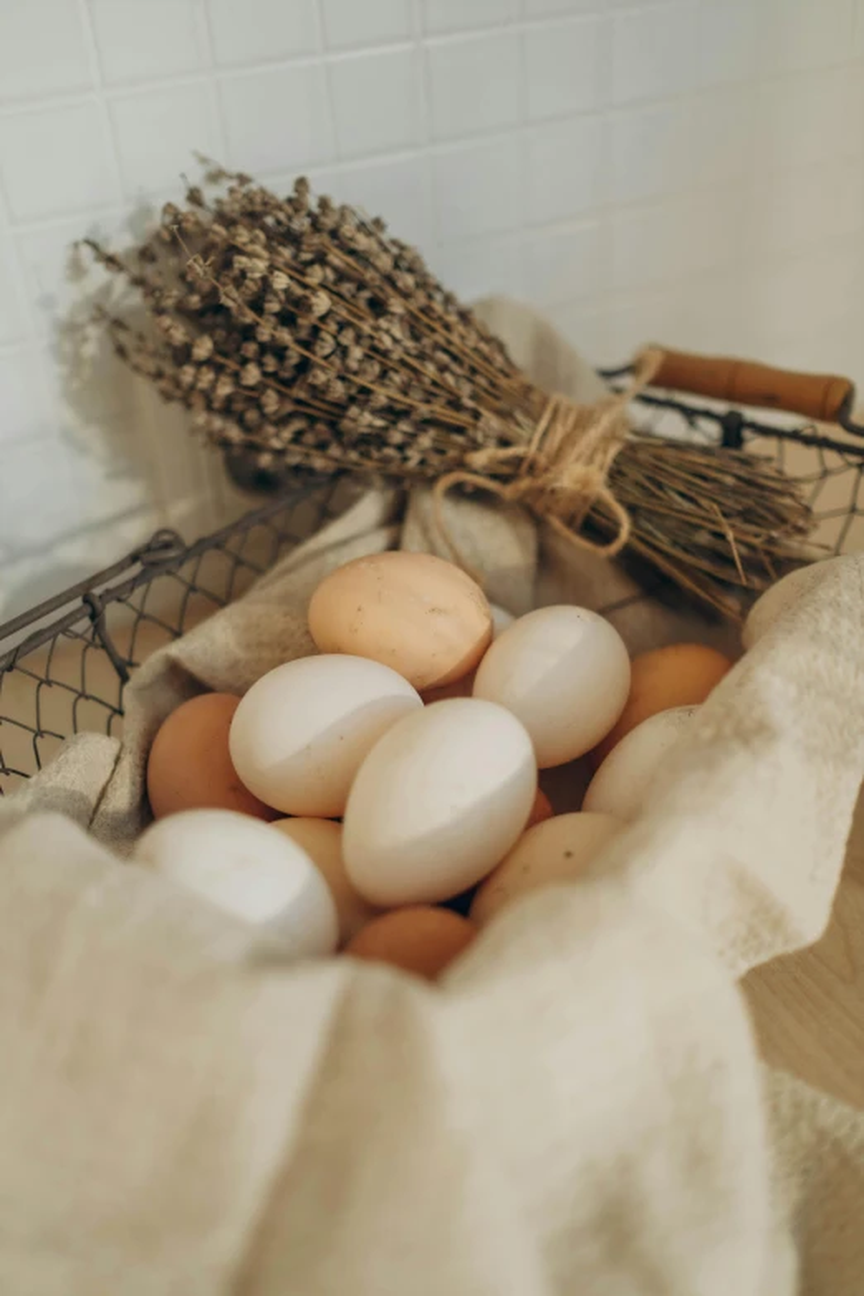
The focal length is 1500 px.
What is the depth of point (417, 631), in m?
0.434
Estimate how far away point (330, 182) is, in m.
0.551
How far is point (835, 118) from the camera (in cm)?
65.2
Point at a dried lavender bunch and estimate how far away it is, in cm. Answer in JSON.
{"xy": [403, 378], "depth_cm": 49.1}
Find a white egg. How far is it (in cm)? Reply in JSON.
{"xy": [439, 803], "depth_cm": 36.9}
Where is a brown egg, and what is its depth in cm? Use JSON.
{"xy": [404, 616], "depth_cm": 43.4}
